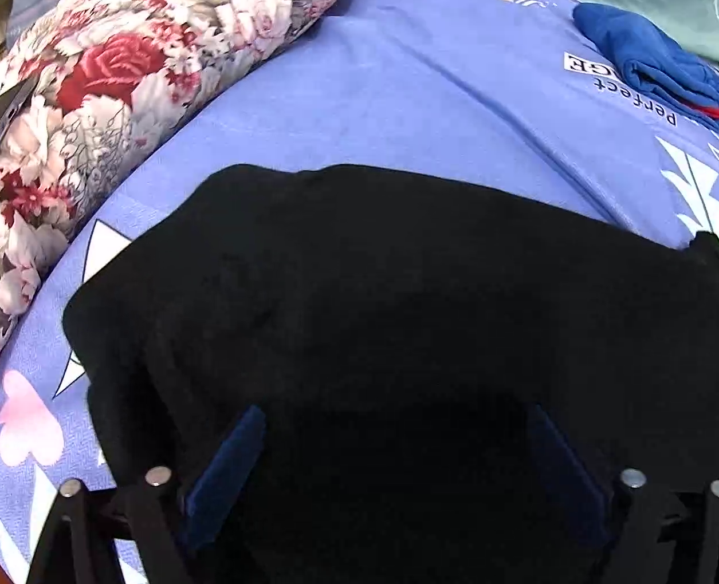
In this picture, how far from the camera is the surface at (470,526)? I need it in centimeters. Just the number. 9.9
Distance of the surface at (199,259) relative to the surface at (173,120)? I need it in centimeters. Just the number. 17.4
Estimate depth: the surface at (408,431). I need it in centimeters. Just the number. 11.6
Distance of the surface at (199,259) from the lens? I need it in centimeters. Just the number. 12.4
Estimate depth: the surface at (505,380). I need it in centimeters. Just the number. 12.1
distance from camera to the surface at (214,174)? I need it in centimeters. Just the number. 14.9
Which is the more distant of the surface at (167,514) and the surface at (173,120)? surface at (173,120)
